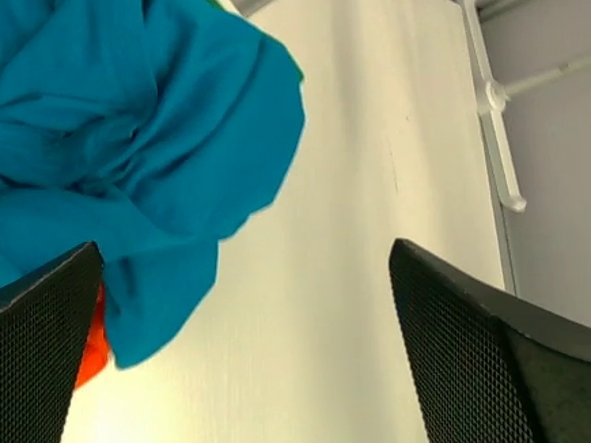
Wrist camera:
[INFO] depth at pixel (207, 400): 46.4 cm
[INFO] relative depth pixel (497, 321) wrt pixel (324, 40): -55.5 cm
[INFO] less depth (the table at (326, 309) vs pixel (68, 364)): pixel (68, 364)
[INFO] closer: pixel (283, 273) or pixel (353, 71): pixel (283, 273)
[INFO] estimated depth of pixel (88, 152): 29.8 cm
